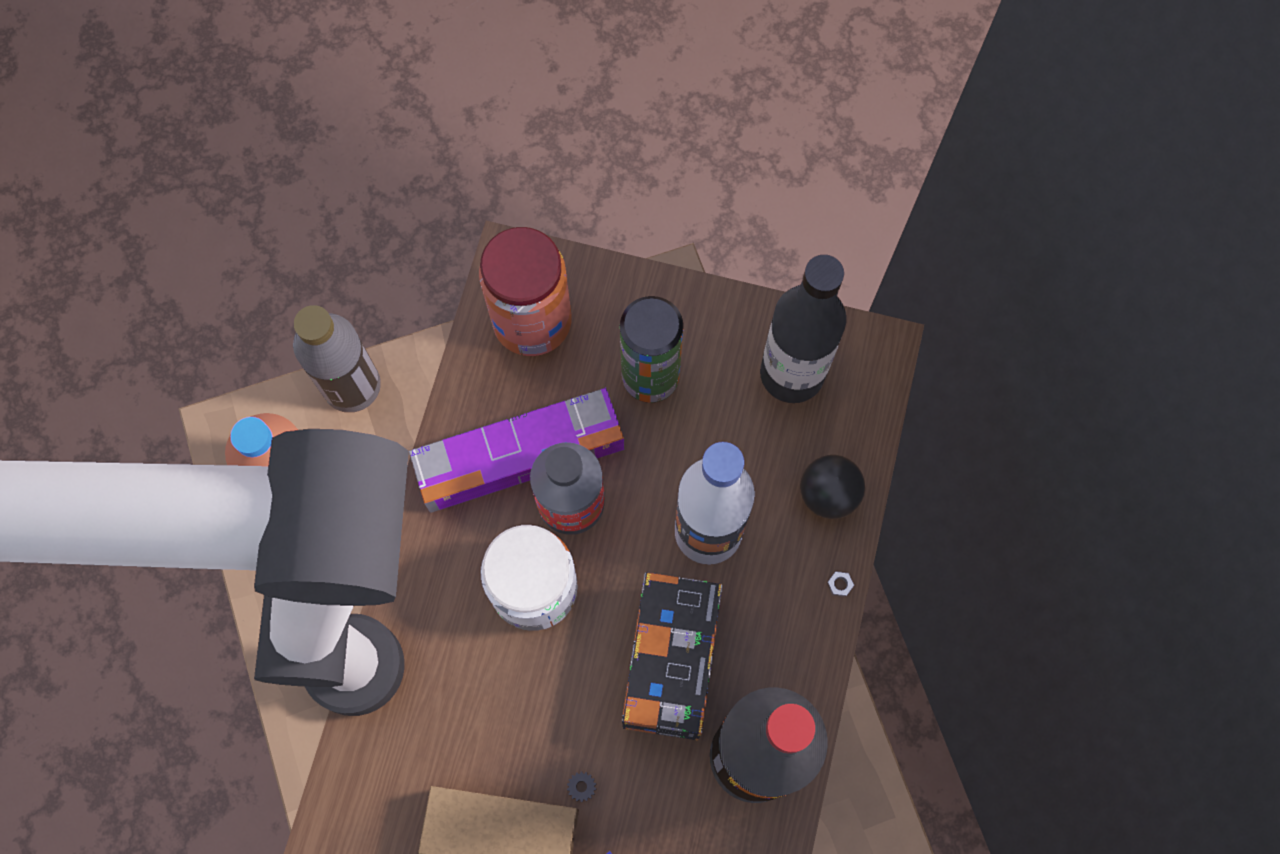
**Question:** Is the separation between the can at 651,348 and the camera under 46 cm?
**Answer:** no

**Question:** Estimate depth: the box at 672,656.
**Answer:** 111.4 cm

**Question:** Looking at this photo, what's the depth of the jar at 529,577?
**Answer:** 111.5 cm

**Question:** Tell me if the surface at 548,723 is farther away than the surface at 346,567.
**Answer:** yes

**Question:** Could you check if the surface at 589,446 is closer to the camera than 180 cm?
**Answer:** yes

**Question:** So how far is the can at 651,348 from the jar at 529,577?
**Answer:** 21.2 cm

